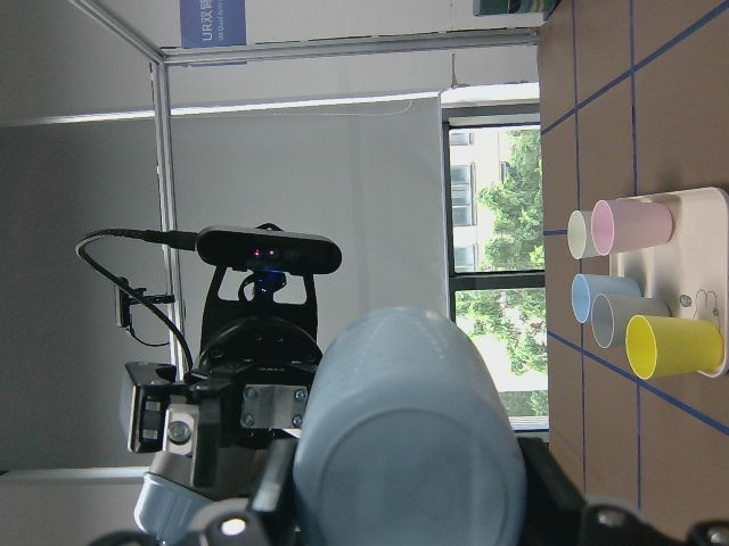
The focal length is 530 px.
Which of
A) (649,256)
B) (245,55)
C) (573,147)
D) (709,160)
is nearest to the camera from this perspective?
(709,160)

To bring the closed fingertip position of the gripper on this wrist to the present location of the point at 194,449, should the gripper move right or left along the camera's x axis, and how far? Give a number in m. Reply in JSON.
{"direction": "left", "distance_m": 0.083}

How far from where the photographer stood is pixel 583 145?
100.3 centimetres

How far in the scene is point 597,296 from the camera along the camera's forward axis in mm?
756

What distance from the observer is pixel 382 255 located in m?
2.22

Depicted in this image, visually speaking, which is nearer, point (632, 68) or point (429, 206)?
point (632, 68)

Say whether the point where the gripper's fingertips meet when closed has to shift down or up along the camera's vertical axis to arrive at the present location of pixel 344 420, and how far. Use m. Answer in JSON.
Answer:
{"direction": "up", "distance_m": 0.026}

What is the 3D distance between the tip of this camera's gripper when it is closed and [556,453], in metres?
1.27

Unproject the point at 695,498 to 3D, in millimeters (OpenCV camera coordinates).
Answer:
(420, 298, 678)

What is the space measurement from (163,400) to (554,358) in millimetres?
1178

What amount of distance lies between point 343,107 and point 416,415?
217.7cm

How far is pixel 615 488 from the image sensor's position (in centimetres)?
93.5

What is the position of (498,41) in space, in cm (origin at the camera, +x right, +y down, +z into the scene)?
(31.1, -55.9, 128.6)

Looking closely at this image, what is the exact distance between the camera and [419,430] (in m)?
0.12

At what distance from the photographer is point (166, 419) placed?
21.0cm

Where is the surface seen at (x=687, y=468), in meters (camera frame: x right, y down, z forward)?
(0.420, 0.264, 0.696)

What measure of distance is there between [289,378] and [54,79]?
256.6 centimetres

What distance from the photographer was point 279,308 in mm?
317

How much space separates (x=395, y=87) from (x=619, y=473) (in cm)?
168.5

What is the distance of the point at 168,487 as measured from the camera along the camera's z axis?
1.030ft

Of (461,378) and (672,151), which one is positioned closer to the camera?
(461,378)

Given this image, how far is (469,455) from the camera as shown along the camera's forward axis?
0.12 metres

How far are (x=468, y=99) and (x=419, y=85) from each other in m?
0.25

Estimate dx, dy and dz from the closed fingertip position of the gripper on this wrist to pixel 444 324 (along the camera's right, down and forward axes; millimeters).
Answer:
(13, -42, 8)

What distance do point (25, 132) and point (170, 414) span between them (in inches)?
103.42

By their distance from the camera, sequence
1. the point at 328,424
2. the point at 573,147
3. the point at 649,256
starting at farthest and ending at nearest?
the point at 573,147, the point at 649,256, the point at 328,424

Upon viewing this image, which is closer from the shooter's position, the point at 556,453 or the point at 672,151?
the point at 672,151
